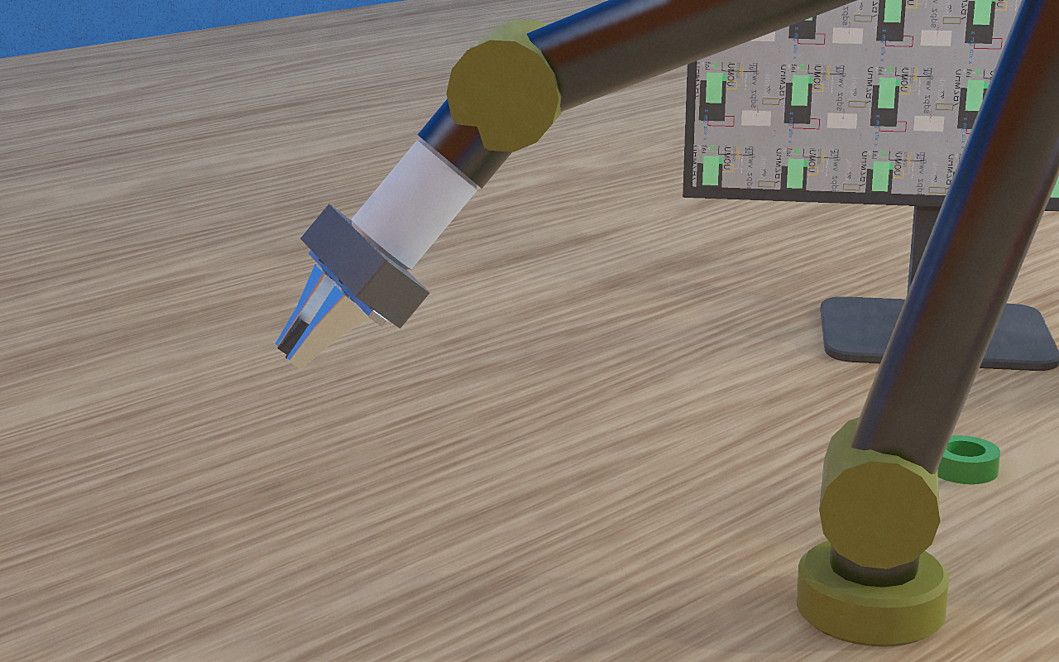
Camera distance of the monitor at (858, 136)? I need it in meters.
Looks like 1.66 metres.
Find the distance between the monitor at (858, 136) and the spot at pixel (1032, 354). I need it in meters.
0.26 metres or so.
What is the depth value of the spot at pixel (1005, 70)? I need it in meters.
It's 1.05 metres away.
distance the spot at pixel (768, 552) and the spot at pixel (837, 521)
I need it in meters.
0.15 metres or so.
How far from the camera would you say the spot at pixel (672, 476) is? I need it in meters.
Depth: 1.41 metres.
